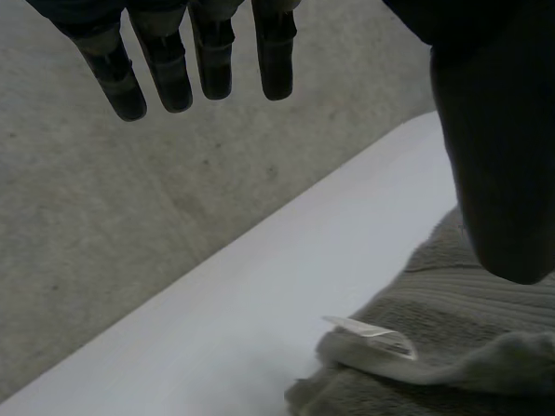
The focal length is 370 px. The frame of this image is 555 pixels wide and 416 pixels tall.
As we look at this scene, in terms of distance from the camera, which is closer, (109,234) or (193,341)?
(193,341)

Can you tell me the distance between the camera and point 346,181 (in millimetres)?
745

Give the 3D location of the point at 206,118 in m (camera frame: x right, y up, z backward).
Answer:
(-0.129, 0.163, -0.670)

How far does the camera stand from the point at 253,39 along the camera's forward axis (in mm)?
717

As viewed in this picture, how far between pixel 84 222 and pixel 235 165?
0.903ft

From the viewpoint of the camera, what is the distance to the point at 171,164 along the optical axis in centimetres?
64.0

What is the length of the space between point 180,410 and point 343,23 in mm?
819

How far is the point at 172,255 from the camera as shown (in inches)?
25.21

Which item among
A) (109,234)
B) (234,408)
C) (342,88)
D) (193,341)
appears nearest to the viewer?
(234,408)

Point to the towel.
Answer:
(469, 358)

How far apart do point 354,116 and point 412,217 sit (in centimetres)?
38.2

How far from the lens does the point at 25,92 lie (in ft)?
1.752

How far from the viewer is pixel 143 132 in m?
0.616

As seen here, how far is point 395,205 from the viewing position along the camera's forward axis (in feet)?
1.976

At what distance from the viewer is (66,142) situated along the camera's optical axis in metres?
0.560

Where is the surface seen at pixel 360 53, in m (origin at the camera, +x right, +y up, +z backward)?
(0.196, 0.364, -0.859)

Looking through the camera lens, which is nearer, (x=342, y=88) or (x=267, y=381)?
(x=267, y=381)

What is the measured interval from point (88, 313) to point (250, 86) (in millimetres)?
491
